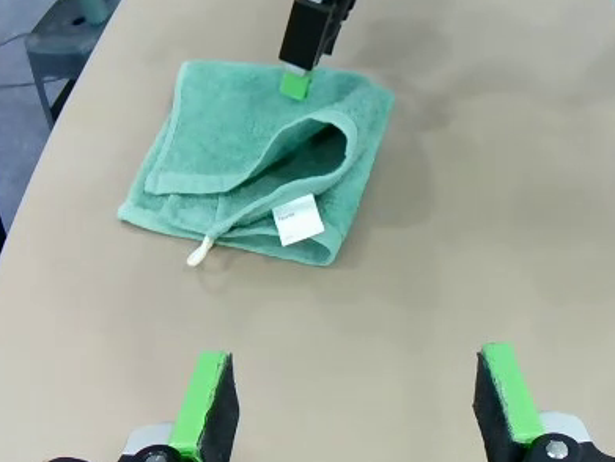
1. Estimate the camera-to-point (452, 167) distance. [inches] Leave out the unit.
18.4
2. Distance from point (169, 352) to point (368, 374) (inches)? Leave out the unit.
5.6
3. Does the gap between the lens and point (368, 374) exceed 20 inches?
No
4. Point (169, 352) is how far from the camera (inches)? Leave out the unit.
15.5
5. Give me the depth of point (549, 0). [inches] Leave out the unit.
23.3
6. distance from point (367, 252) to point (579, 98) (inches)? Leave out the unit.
10.9
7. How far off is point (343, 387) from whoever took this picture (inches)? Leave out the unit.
14.8
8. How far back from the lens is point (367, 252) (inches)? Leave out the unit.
16.9
